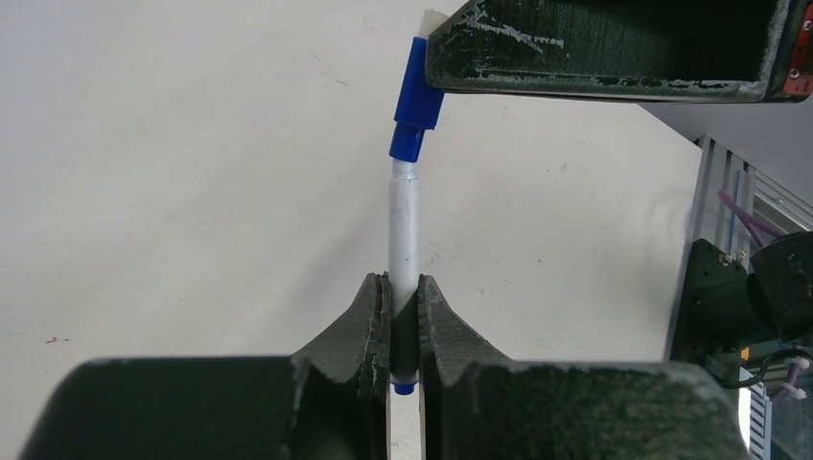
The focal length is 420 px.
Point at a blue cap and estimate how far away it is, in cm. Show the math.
Pixel: (422, 98)
Endpoints: (399, 96), (440, 106)
Size in pixels = sqrt((440 - 399)^2 + (106 - 96)^2) = 42 px
Actual size ≈ 1.2 cm
Depth = focal length * actual size / size in pixels = 420 * 1.2 / 42 = 12.0 cm
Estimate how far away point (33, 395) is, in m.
0.243
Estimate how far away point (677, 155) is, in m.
0.554
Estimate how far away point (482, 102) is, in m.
0.481
